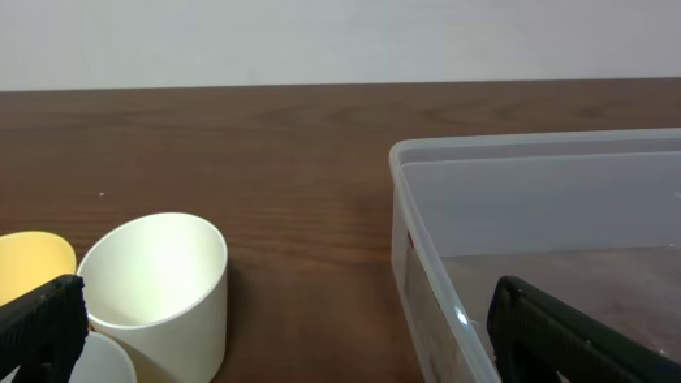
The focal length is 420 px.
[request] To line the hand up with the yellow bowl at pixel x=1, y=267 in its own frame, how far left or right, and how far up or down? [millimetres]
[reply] left 157 mm; down 92 mm
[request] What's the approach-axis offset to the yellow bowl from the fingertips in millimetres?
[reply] approx. 111 mm
